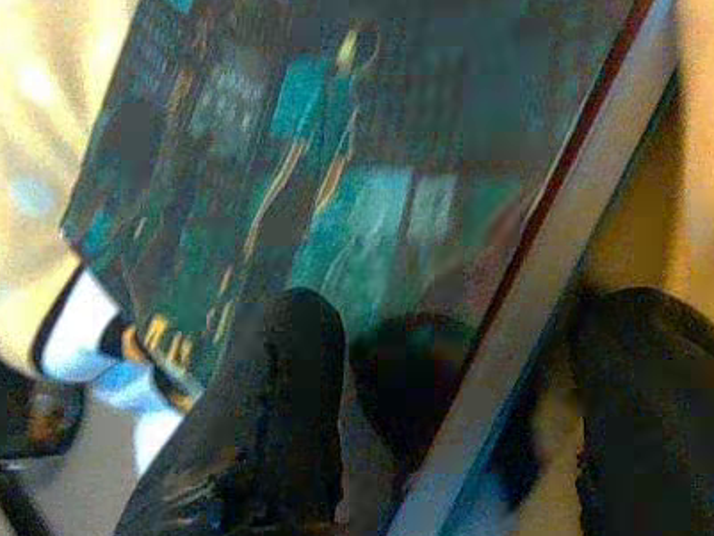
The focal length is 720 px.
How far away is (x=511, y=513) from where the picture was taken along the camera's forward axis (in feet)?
0.358

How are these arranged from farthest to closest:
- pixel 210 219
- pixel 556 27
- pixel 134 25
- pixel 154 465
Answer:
pixel 134 25, pixel 210 219, pixel 556 27, pixel 154 465

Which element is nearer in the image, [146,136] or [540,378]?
[540,378]

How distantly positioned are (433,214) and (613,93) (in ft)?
0.098

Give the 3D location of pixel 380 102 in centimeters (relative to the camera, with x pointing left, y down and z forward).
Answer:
(-0.4, -2.7, 11.6)

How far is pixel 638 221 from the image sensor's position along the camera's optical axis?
9.8 centimetres

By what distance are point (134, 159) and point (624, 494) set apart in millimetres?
144

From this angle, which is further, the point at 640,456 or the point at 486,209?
the point at 486,209

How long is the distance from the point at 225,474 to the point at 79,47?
0.172 meters

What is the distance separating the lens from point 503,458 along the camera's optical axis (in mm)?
112

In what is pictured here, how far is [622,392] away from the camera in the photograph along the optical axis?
79 mm

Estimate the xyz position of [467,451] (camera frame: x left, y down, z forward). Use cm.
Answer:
(-1.6, 2.7, 10.7)

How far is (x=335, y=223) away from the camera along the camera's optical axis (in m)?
0.121

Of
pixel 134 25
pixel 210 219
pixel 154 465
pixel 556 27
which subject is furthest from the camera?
pixel 134 25

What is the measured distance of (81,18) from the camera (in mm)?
200

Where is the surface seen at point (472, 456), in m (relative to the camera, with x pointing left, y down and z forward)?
(-0.018, 0.029, 0.109)

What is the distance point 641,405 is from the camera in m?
0.075

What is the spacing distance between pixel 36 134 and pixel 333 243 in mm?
118

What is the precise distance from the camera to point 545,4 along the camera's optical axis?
9.1 centimetres

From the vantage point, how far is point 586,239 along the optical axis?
0.098 meters

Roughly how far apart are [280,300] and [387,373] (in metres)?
0.021

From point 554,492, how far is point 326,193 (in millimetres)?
61
